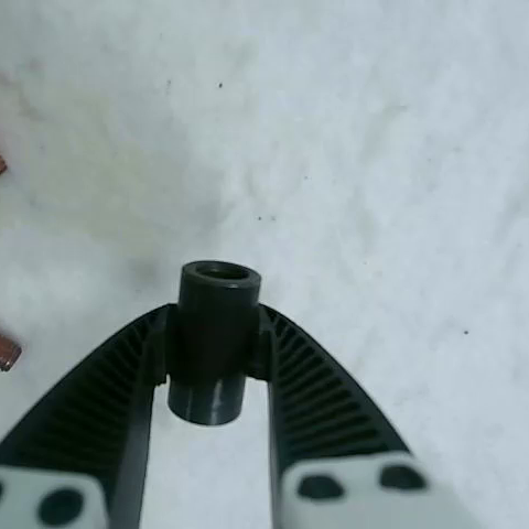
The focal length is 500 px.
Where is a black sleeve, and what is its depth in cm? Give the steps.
Position in the image: (215, 336)
Edges: (209, 425), (217, 261)
Size in the image = sqrt((217 - 209)**2 + (425 - 261)**2) = 164 px
Actual size ~ 4.3 cm
Distance from the camera = focal length * actual size / size in the image = 500 * 4.3 / 164 = 13.1 cm
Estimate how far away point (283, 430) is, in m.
0.089
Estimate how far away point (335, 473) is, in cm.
7.7
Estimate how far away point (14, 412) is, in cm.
16.4
